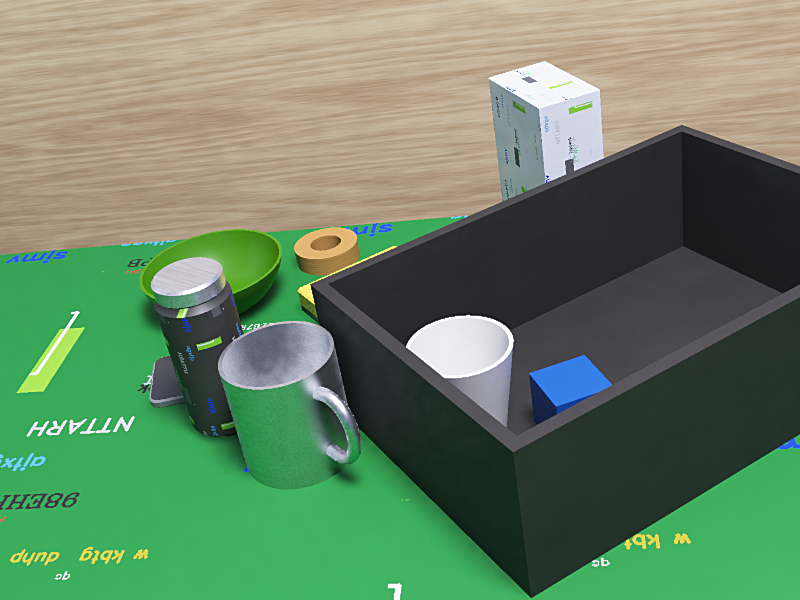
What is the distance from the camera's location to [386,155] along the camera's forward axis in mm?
1465

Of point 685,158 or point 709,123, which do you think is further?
point 709,123

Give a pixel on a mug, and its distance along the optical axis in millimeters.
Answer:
(292, 413), 748 millimeters

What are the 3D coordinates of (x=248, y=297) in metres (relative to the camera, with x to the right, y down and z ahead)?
(-0.141, -0.002, 0.974)

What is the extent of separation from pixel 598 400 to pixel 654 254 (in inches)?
14.97

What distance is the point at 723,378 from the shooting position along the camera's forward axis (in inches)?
26.63

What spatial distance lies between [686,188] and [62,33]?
0.895 m

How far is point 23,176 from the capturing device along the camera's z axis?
1548 millimetres

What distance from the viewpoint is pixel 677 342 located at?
86.1 centimetres

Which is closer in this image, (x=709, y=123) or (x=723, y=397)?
(x=723, y=397)

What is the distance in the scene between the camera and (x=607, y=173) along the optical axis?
0.902 meters

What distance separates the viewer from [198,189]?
5.010 ft

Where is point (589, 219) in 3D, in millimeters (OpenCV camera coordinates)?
(165, -70, 912)

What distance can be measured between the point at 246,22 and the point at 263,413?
30.89 inches

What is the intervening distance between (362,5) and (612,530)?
2.884ft

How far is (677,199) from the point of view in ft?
3.151

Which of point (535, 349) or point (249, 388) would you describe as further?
point (535, 349)

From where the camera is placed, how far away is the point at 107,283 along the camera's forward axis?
111.0 cm
